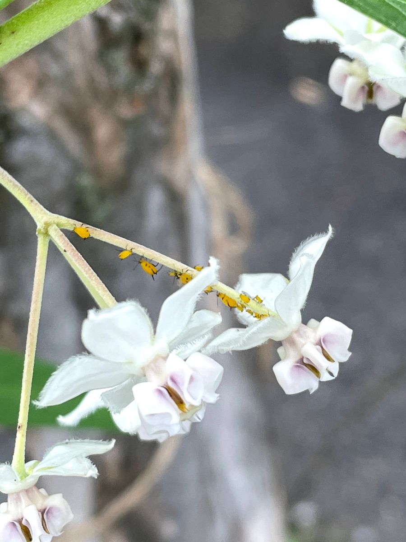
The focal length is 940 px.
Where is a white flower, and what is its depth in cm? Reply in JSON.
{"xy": [144, 364], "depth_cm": 9.6}
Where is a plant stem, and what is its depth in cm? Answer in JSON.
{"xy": [29, 354], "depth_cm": 9.1}
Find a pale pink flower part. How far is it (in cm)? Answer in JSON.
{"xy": [312, 355], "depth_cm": 9.9}
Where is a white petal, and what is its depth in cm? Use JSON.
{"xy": [81, 379], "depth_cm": 9.1}
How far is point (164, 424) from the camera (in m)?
0.092
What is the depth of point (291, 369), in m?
0.099
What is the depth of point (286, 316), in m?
0.098
